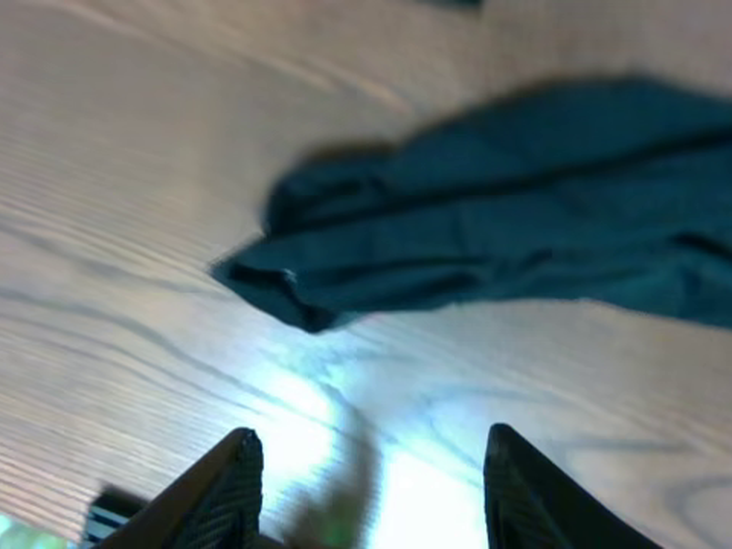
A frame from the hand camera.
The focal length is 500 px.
[request] Does the camera see point <717, 214> from a shorter distance than point <12, 290>?
A) No
B) Yes
[reply] B)
[request] Does the camera see point <659, 70> from a shorter distance than point <35, 145>?
A) Yes
B) No
[reply] A)
[request] Does the camera see point <603, 144> from a shorter distance than point <134, 461>?
A) Yes
B) No
[reply] A)
[request] Depth of point <372, 66> from the viewer?
A) 8 in
B) 15 in
[reply] B)
[request] Checking: how far is point <659, 70> from point <134, 461>?
A) 38 in
B) 21 in
[reply] B)
[request] Between point <717, 214> and point <12, 290>, what's the distance?
A) 22 in
B) 43 in
[reply] A)
